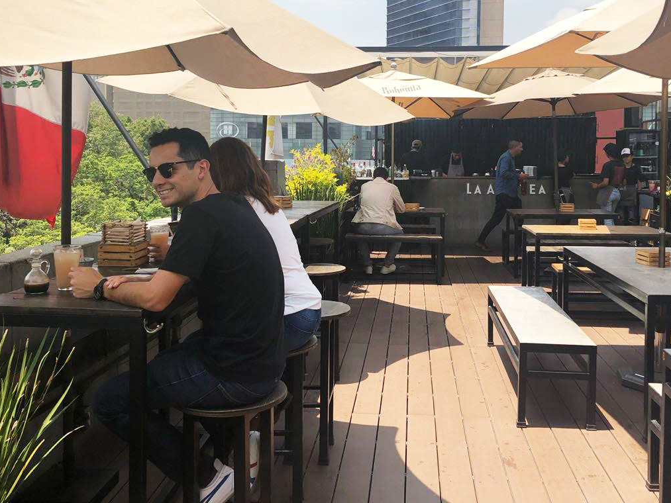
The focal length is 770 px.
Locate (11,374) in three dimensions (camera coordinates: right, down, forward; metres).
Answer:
(-1.05, 0.40, 2.47)

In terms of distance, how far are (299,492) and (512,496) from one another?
89 cm

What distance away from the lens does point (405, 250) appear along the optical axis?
39.3ft

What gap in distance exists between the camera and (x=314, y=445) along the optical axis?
3.82 metres

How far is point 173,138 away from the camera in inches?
116

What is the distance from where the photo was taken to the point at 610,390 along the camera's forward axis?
4763 millimetres

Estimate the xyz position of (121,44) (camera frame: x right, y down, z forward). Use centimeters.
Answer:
(-52, -50, 185)

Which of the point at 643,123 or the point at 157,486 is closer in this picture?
the point at 157,486

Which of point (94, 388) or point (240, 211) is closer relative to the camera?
point (240, 211)

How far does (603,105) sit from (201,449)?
32.5 ft

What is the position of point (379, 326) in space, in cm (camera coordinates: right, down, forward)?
(38, 64, 657)

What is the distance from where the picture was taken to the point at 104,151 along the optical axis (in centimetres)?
2786

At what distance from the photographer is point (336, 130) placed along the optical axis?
113ft

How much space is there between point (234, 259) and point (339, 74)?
3.72ft

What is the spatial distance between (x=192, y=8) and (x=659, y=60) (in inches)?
116

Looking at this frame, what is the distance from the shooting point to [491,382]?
16.2 ft

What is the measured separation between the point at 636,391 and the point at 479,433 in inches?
52.0

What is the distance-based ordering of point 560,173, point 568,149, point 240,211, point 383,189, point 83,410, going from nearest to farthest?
point 240,211
point 83,410
point 383,189
point 560,173
point 568,149

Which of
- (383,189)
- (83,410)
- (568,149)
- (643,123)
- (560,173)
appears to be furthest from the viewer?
(643,123)

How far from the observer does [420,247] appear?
11.6 meters

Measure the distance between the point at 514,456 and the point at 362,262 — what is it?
6.34 metres

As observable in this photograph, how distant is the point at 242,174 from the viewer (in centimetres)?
320

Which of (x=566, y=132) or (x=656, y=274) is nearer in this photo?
(x=656, y=274)
